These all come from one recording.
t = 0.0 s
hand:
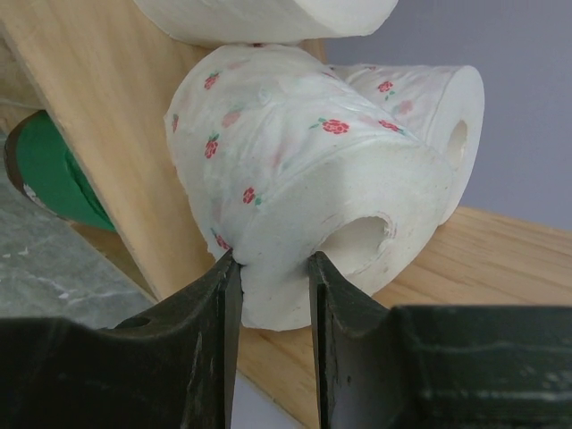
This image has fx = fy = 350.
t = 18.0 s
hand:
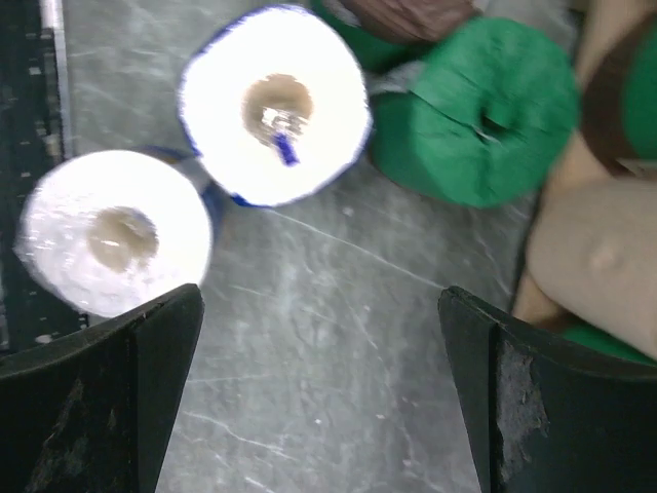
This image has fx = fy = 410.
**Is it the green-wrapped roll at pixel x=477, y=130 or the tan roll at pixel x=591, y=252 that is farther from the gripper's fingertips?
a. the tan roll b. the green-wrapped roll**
a.

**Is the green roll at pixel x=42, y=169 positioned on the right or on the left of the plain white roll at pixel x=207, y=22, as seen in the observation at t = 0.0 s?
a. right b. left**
b.

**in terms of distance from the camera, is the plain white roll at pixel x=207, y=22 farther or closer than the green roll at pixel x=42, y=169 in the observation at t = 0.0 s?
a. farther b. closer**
b.

